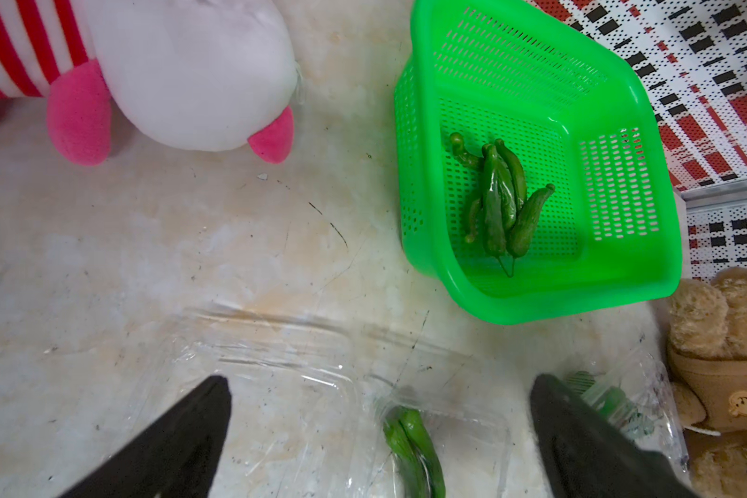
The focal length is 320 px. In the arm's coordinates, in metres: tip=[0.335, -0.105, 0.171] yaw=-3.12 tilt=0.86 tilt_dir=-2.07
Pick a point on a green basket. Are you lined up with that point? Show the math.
Green basket: at (556, 310)
Spot straight below the gripper: (268, 339)
Error right in the image: about 0.191 m
Error up in the image: about 0.018 m
Image right, in the arm's axes = (cos(yaw), sin(yaw)) = (cos(-3.12), sin(-3.12)) = (-1.000, -0.022)
Image up, in the arm's axes = (-sin(yaw), cos(yaw)) = (0.022, -1.000)
Move = error right * image right + error up * image up = 0.191 * (-1.000, -0.022) + 0.018 * (0.022, -1.000) = (-0.191, -0.022) m
Goal = tip + move = (0.335, -0.105) + (-0.191, -0.022) = (0.144, -0.127) m
Length of the move = sqrt((-0.191)^2 + (-0.022)^2) = 0.192 m
Lined up (within 0.02 m)? 0.192 >= 0.02, so no
